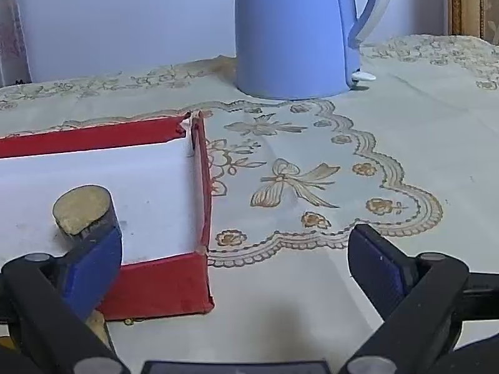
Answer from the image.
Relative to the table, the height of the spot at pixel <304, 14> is 90 mm.
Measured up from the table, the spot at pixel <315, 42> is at 59 mm.
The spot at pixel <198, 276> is 25 mm above the table.
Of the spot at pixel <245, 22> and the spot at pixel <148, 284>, the spot at pixel <245, 22> is higher.
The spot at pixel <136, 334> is 0 mm above the table.
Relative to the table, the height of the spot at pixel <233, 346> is 0 mm.
